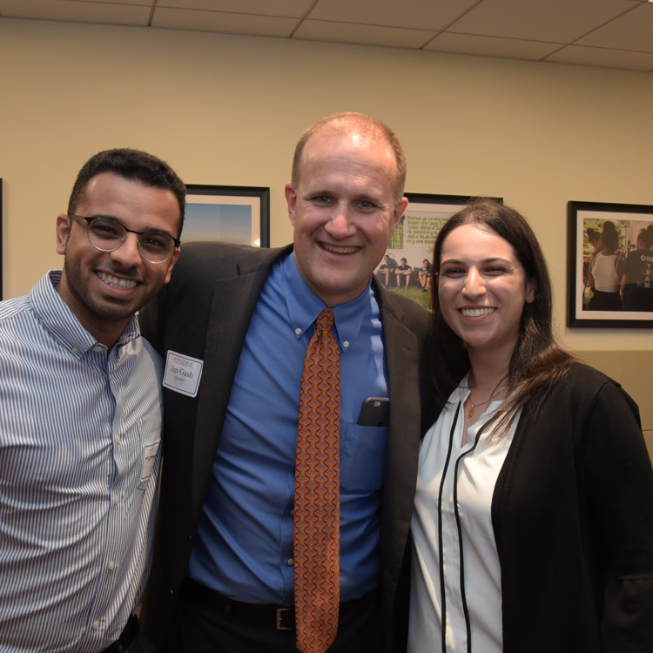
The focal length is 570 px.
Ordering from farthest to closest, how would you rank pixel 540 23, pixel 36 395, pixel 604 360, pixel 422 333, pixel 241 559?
pixel 604 360, pixel 540 23, pixel 422 333, pixel 241 559, pixel 36 395

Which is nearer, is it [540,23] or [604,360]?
[540,23]

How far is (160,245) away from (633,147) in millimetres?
3450

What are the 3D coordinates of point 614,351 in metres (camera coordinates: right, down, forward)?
(1.83, 0.16, 3.60)

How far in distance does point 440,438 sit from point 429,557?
333 millimetres

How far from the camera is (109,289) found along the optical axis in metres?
1.37

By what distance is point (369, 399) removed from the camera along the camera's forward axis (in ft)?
5.52

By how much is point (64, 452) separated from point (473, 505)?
992 mm

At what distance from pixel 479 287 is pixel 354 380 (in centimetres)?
45

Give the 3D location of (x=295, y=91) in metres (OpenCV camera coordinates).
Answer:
(-0.18, -1.33, 3.21)

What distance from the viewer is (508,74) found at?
350 cm

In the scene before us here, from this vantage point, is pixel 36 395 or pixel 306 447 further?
pixel 306 447

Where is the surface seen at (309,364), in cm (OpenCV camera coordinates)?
(-5, 11, 162)

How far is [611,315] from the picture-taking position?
3602mm

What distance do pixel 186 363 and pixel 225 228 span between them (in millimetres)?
1616

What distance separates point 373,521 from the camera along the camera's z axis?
1689 millimetres

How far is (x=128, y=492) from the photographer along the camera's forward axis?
4.60 feet

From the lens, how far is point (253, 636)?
60.5 inches

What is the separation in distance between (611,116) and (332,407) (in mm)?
3179

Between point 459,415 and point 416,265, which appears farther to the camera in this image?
point 416,265

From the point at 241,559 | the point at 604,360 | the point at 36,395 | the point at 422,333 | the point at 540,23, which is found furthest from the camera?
the point at 604,360

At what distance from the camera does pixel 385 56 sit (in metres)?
3.32

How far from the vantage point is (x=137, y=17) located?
2891 millimetres
